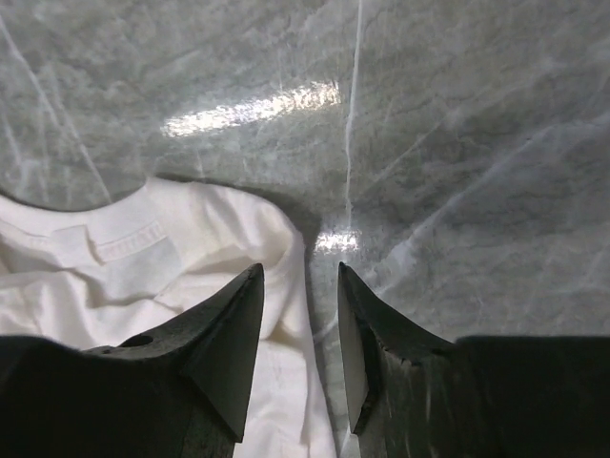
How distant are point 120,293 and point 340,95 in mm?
180

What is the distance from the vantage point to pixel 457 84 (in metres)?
0.145

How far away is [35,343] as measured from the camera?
0.035 metres

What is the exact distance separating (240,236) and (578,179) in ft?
0.488

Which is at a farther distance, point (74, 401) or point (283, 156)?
point (283, 156)

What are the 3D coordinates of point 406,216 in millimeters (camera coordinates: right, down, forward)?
(43, -5, 170)

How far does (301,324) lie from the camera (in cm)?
19.8

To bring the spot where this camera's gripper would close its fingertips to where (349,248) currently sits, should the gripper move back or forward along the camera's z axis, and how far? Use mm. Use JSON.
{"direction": "forward", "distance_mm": 34}

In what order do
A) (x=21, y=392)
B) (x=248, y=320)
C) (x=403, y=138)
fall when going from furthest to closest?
(x=403, y=138), (x=248, y=320), (x=21, y=392)

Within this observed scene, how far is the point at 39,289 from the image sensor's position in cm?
23.4

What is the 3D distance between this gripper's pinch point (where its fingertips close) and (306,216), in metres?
0.041

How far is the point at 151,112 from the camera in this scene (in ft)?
0.605

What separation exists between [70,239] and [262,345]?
0.443 ft

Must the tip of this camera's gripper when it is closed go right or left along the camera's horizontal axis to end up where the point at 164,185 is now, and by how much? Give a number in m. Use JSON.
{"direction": "left", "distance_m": 0.070}

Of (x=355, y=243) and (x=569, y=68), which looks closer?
(x=569, y=68)

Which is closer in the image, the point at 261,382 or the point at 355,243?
the point at 355,243

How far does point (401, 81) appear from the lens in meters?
0.150

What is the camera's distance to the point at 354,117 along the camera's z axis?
0.160 m

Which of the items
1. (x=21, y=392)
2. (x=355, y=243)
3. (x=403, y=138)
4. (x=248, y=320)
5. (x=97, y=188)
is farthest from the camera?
(x=97, y=188)

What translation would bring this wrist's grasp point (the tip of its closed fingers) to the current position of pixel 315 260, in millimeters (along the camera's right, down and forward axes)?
(6, -1, 41)

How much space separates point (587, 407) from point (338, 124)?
14.6 centimetres

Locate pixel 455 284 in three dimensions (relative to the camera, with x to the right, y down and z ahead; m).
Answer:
(0.067, 0.027, 0.176)

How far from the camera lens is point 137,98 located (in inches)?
7.23

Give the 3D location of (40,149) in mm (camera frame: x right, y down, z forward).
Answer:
(-156, -44, 211)

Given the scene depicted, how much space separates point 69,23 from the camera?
178 millimetres

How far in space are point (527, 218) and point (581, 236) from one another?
23 mm

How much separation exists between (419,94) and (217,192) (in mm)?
104
